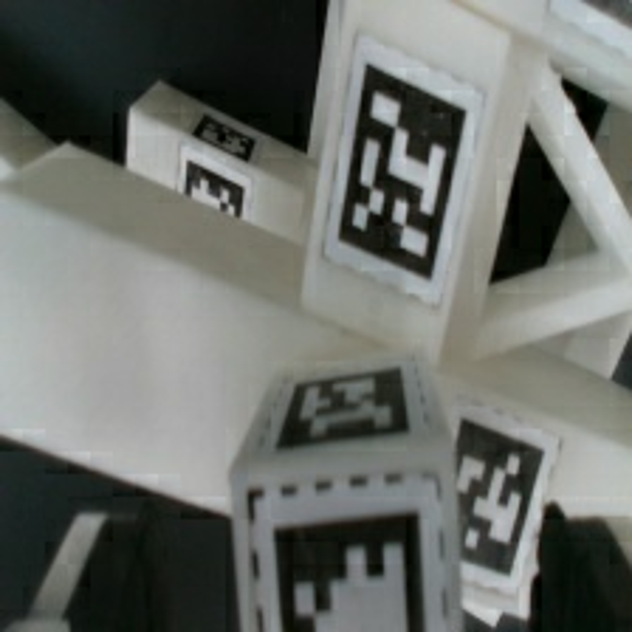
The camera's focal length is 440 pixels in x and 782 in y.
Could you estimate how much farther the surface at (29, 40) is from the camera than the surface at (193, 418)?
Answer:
8.0 cm
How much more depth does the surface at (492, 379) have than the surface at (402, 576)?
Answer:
4.0 cm
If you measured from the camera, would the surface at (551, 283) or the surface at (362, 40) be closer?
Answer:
the surface at (362, 40)
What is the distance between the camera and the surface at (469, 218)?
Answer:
8.9 cm
